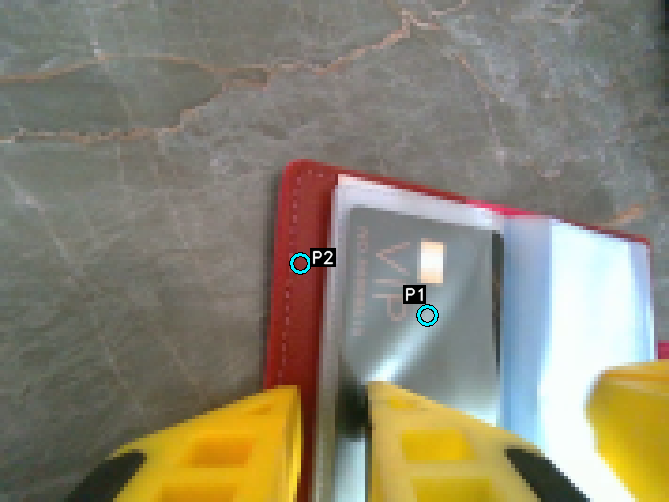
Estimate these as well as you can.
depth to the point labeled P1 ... 10.4 centimetres
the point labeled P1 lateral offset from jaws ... 2.4 centimetres to the right
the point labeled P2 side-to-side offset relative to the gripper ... 0.8 centimetres to the left
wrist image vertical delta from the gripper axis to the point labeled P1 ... 1.2 centimetres up
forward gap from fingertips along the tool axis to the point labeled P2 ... 1.5 centimetres
